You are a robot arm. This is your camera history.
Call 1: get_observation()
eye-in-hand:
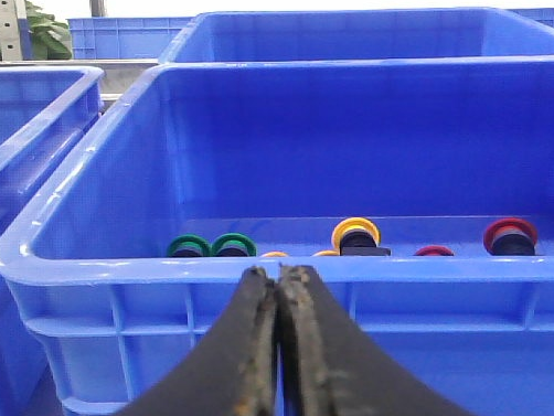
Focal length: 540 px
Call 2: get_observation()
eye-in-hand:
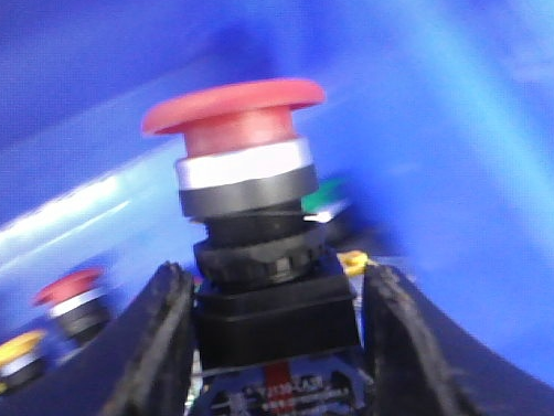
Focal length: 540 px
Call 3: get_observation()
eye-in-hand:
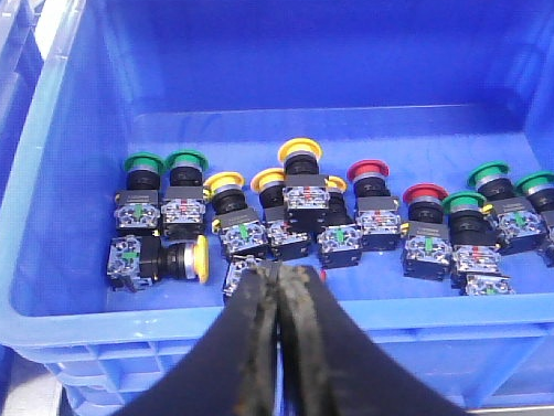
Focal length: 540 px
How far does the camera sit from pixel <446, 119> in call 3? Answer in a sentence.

Its depth is about 0.562 m.

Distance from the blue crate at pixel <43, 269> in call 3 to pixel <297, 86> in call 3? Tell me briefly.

About 0.317 m, straight-line.

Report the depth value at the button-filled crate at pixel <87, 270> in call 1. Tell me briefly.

Roughly 0.209 m from the viewpoint.

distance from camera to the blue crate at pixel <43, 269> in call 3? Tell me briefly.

Somewhere near 0.307 m.

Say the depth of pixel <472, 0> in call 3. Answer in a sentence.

It's about 0.472 m away.

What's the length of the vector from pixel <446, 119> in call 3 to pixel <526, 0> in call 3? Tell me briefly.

Estimated: 0.134 m.

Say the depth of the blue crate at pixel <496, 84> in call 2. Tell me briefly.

Depth: 0.191 m.

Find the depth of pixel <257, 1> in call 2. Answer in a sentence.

I'd estimate 0.316 m.

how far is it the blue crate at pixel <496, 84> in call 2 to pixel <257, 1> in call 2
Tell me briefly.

Approximately 0.172 m.

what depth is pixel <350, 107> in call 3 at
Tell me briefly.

Depth: 0.567 m.

